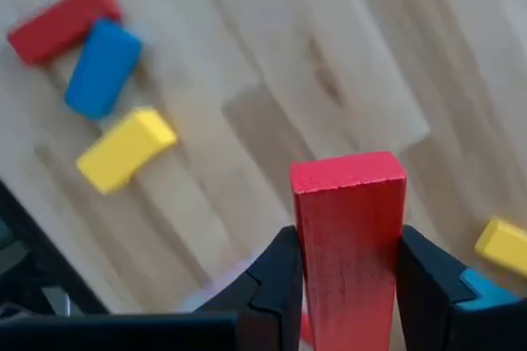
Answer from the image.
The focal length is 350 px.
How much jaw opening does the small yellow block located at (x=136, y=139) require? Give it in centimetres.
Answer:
3.1 cm.
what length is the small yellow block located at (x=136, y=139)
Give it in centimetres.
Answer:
6.6 cm.
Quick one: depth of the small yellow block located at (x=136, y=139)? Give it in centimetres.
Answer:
23.8 cm.
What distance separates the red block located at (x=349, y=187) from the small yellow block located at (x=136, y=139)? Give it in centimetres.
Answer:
20.3 cm.
